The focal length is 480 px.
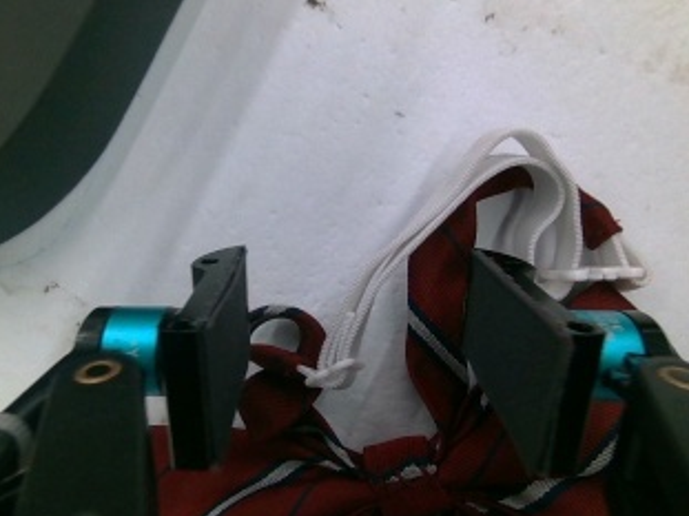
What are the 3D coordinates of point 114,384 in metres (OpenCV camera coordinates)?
(-0.030, 0.017, 0.061)

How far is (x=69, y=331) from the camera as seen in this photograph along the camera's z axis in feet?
0.442

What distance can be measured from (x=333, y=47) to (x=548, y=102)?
0.062m

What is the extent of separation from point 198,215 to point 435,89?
0.251 ft

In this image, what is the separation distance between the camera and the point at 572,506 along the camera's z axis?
0.295ft

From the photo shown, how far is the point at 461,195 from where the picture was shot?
11.6 centimetres

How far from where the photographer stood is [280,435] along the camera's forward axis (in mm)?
112

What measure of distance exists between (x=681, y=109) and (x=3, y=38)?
20.4 cm

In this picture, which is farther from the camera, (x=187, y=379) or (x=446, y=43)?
(x=446, y=43)

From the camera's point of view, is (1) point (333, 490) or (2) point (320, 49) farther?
(2) point (320, 49)

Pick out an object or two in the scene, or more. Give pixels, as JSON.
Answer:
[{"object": "white cord", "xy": [441, 211]}]

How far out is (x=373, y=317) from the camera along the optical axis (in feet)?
0.422

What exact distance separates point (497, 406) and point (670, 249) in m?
0.075

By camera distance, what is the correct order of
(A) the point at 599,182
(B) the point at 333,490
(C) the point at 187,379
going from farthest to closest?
(A) the point at 599,182
(B) the point at 333,490
(C) the point at 187,379

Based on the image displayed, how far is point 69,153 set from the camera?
0.131 metres

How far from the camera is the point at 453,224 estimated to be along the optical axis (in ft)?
0.388

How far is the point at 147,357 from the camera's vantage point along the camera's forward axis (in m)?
0.072

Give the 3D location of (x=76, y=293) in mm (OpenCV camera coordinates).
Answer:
(-79, 10, 136)
